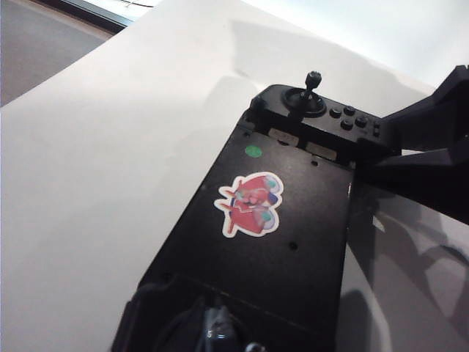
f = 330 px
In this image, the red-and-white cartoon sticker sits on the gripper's right.
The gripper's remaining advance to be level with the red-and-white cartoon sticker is 0.08 meters.
